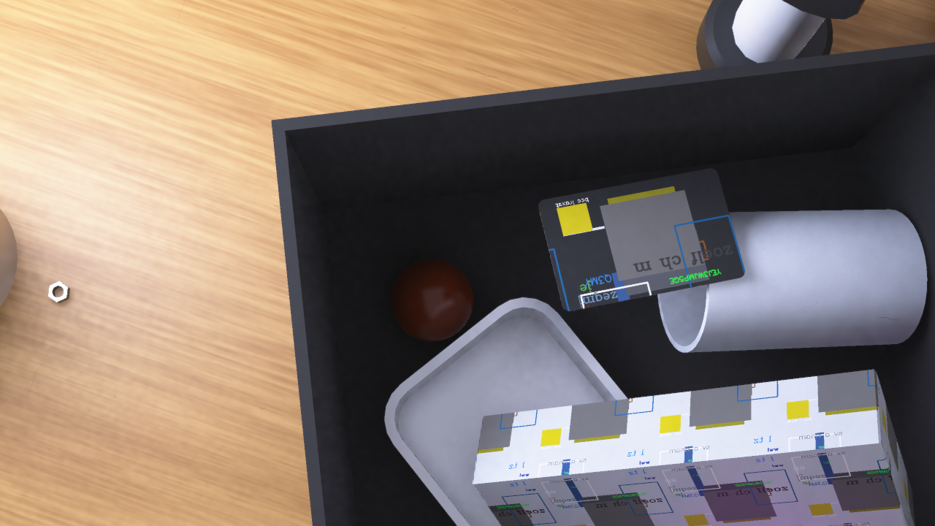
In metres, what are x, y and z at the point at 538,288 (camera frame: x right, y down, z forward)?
(0.038, 0.014, 0.756)

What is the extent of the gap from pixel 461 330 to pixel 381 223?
0.073 metres

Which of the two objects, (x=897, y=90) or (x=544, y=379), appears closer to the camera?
(x=897, y=90)

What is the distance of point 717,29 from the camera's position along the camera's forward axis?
0.747 m

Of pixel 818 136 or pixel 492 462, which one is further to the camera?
pixel 818 136

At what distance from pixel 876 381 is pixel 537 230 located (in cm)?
23.4

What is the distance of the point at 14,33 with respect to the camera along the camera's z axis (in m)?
0.782

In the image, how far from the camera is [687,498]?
606mm

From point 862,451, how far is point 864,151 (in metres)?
0.234

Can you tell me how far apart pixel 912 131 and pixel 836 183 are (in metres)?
0.098

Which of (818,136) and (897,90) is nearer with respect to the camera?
(897,90)

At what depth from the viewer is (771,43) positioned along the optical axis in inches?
28.01

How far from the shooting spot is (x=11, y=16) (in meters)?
0.784

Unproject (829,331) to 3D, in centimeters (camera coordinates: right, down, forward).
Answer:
(17.2, 3.2, 66.8)

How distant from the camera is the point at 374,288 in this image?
2.479ft

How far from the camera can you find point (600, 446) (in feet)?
1.994

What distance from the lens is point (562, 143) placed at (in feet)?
2.230
